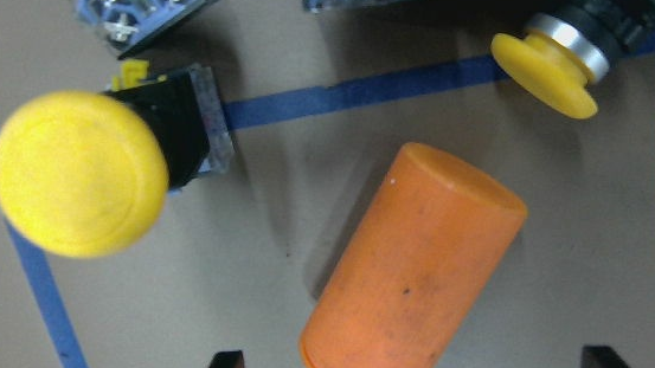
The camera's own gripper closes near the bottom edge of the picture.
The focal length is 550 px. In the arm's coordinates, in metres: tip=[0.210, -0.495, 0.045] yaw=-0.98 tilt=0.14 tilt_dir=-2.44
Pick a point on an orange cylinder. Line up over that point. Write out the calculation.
Orange cylinder: at (411, 279)
Where the gripper would land: (405, 340)
Gap right in the image ≈ 0.002 m
Gap up in the image ≈ 0.021 m
Image right, in the arm's axes = (cos(yaw), sin(yaw)) = (cos(-0.98), sin(-0.98)) = (0.557, -0.830)
Image up, in the arm's axes = (-sin(yaw), cos(yaw)) = (0.830, 0.557)
Move = gap right × image right + gap up × image up = 0.002 × (0.557, -0.830) + 0.021 × (0.830, 0.557) = (0.019, 0.010) m
Goal = tip + move = (0.210, -0.495) + (0.019, 0.010) = (0.229, -0.485) m
Length of the move = √(0.019² + 0.010²) = 0.021 m
Lined up to begin with (within 0.02 m)? 0.021 ≥ 0.02, so no
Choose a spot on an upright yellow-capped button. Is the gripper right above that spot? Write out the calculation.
Upright yellow-capped button: at (79, 173)
Where the gripper would land: (405, 340)
Gap right in the image ≈ -0.072 m
Gap up in the image ≈ 0.066 m
Image right, in the arm's axes = (cos(yaw), sin(yaw)) = (cos(-0.98), sin(-0.98)) = (0.557, -0.830)
Image up, in the arm's axes = (-sin(yaw), cos(yaw)) = (0.830, 0.557)
Move = gap right × image right + gap up × image up = -0.072 × (0.557, -0.830) + 0.066 × (0.830, 0.557) = (0.015, 0.097) m
Goal = tip + move = (0.210, -0.495) + (0.015, 0.097) = (0.225, -0.398) m
Length of the move = √(0.015² + 0.097²) = 0.098 m
Lined up (within 0.02 m)? 0.098 ≥ 0.02, so no
